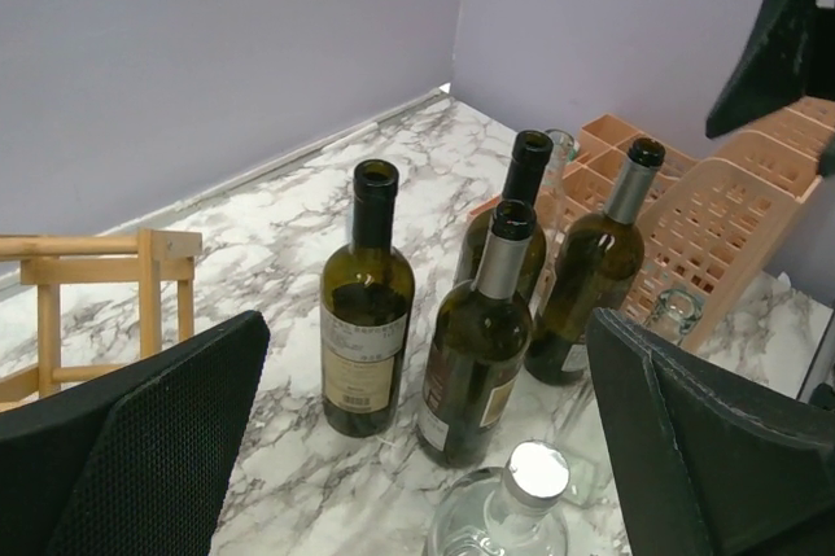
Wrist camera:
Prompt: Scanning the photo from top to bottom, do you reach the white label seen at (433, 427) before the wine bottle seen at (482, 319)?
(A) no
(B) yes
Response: (A)

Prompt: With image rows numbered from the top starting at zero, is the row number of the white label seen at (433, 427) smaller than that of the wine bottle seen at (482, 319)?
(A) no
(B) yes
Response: (A)

